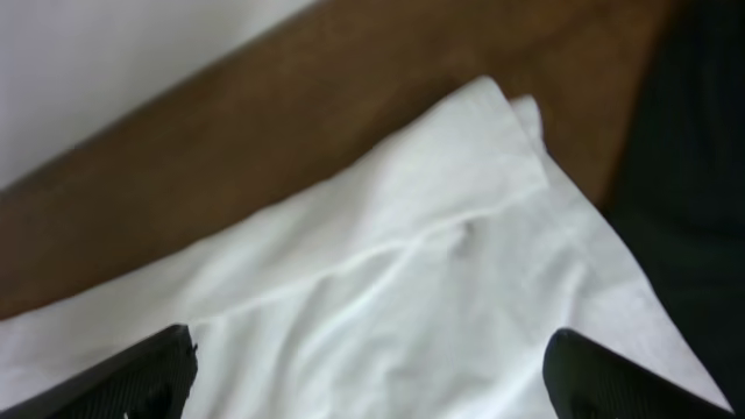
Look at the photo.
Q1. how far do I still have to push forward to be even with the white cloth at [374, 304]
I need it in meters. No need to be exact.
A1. 0.11 meters

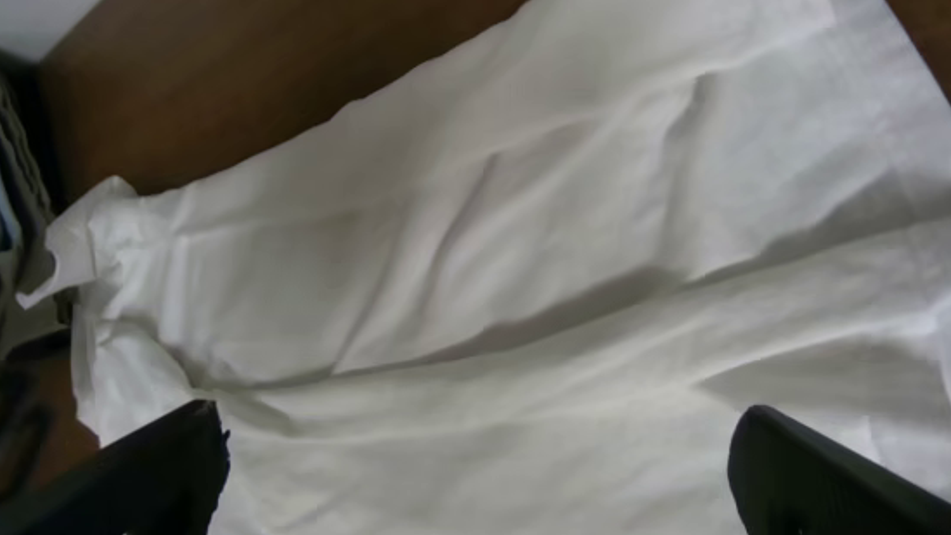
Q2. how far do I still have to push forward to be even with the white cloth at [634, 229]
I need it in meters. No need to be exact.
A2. 0.14 meters

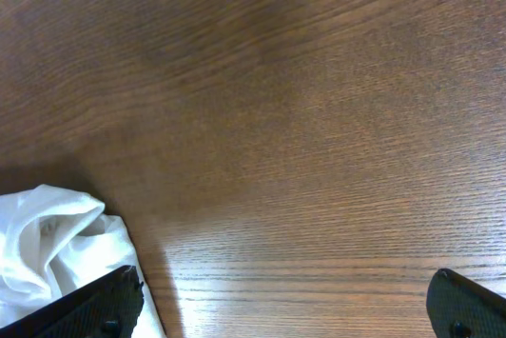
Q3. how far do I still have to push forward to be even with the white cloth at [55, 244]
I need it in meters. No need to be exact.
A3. 0.12 meters

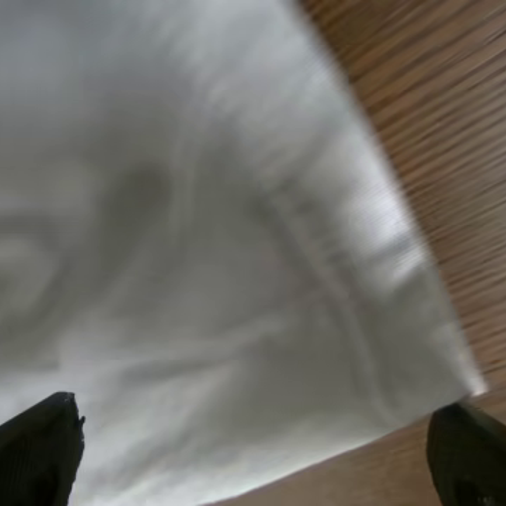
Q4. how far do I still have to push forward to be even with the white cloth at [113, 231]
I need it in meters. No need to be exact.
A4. 0.02 meters

